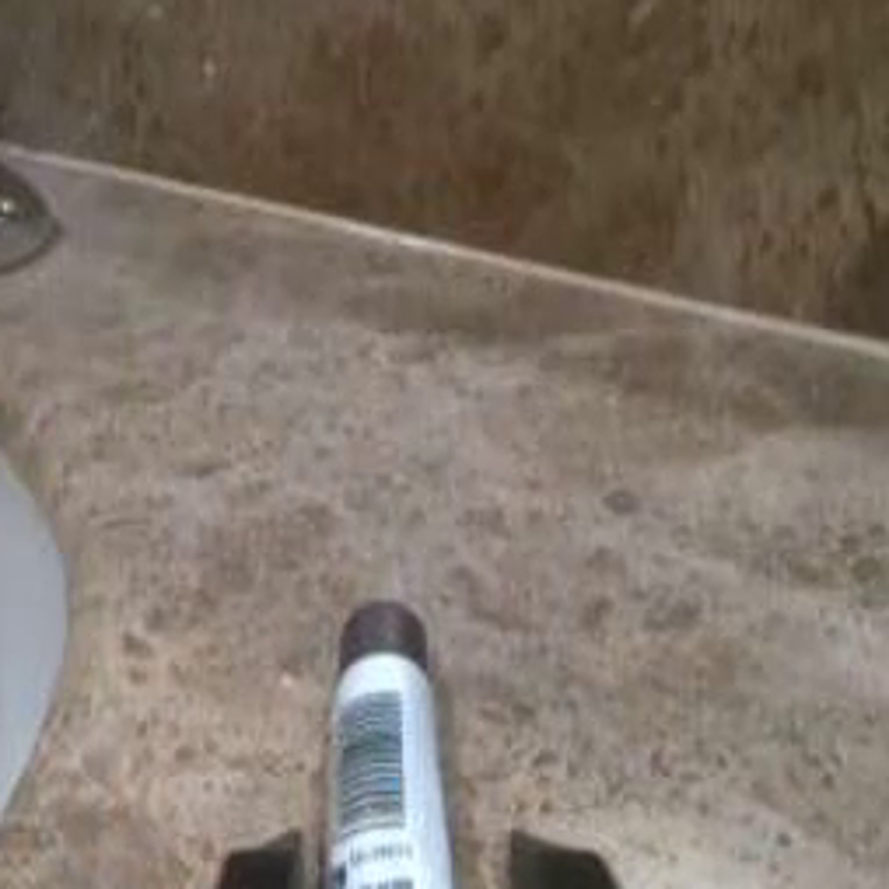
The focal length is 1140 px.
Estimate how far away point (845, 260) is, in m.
0.348
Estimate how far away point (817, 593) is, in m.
0.281
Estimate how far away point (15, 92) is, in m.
0.499
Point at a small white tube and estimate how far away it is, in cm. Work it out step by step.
Pixel: (379, 747)
Endpoints: (327, 810), (446, 810)
Apparent size = 446 - 327 = 119 px
True size: about 2.3 cm
Distance = focal length * true size / apparent size = 1140 * 2.3 / 119 = 22.0 cm
